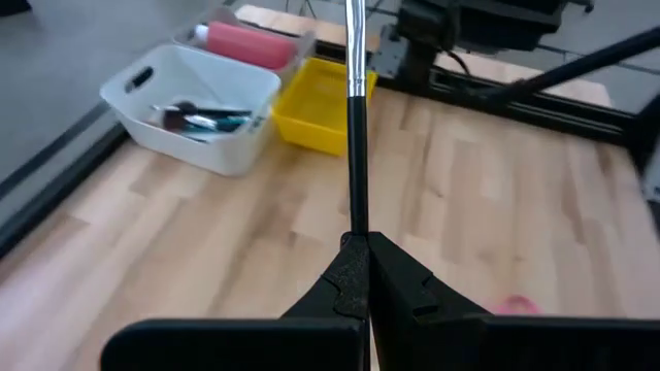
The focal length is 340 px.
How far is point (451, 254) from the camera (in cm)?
40.1
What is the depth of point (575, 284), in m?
0.39
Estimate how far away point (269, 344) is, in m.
0.04
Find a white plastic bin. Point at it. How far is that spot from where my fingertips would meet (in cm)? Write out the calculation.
Where the fingertips would meet: at (363, 247), depth ≈ 11.0 cm
White plastic bin: at (179, 73), depth ≈ 50.7 cm
Ahead = object depth - fingertip depth = 50.7 - 11.0 = 39.7 cm
Right of the fingertips ≈ -24.4 cm
Down from the fingertips ≈ -19.5 cm
Total distance = √(ahead² + right² + down²) = √(39.7² + (-24.4)² + (-19.5)²) = 50.5 cm
